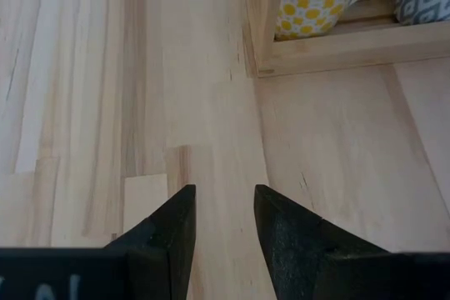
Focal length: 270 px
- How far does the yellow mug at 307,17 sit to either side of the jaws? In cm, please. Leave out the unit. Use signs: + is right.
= 7.7
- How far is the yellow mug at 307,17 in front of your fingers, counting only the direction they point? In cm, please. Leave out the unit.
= 15.8
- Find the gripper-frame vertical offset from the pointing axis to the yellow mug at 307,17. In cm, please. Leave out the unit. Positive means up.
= 8.6
